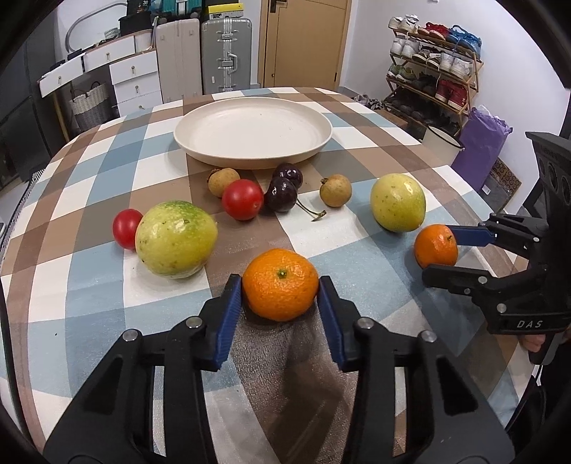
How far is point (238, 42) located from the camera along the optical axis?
3.510 feet

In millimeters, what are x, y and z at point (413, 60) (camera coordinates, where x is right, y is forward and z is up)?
(879, 933, 1073)

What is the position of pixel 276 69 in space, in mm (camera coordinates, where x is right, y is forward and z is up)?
(-28, 1752, 1494)

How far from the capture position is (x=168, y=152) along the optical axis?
23.9cm

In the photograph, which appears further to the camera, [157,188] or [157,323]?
[157,188]

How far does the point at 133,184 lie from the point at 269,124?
198mm

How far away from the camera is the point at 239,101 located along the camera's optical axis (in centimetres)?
30.6

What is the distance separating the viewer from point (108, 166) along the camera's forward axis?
0.721ft

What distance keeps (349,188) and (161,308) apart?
170mm

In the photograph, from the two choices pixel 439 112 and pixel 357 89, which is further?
pixel 357 89

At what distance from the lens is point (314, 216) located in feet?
0.598

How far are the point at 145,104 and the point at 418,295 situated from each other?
5.629 feet

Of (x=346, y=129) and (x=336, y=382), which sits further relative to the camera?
(x=346, y=129)

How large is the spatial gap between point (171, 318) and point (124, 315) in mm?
37

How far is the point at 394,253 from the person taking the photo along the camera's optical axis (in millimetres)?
161

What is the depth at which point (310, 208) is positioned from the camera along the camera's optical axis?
18.8 cm

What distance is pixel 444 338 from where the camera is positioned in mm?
111
